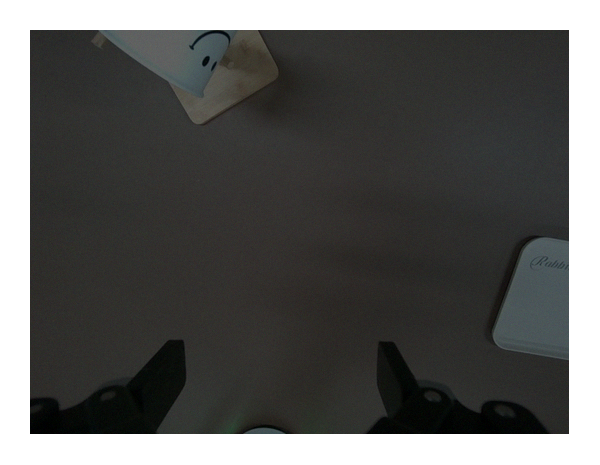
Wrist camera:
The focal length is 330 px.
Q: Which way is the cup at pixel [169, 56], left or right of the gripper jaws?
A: left
